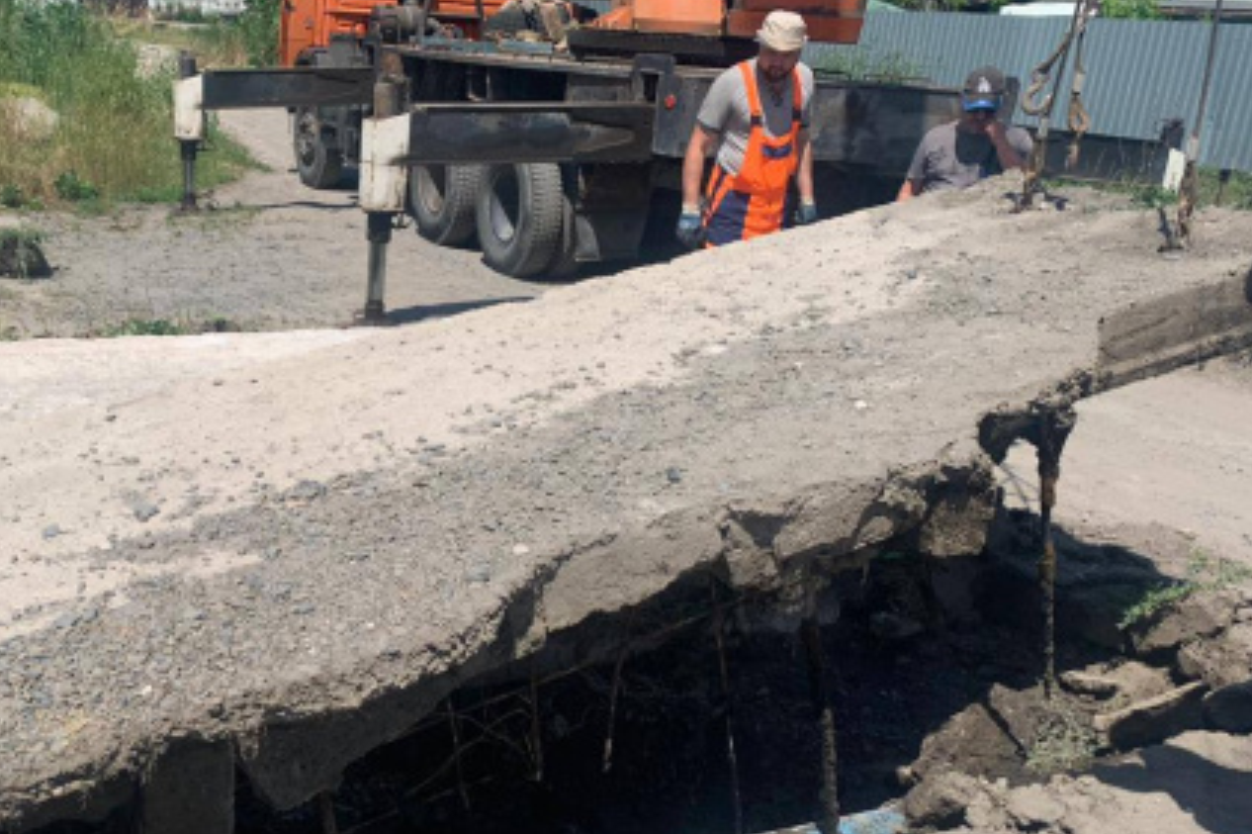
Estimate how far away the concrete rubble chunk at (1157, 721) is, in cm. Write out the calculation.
Edge pixels: (1095, 734), (1208, 692)
True size ≈ 39.7 cm
Size in pixels = √((1208 − 1095)² + (734 − 692)²) = 121 px
Focal length ≈ 1410 px
Depth = focal length × true size / size in pixels = 1410 × 39.7 / 121 = 462.6 cm
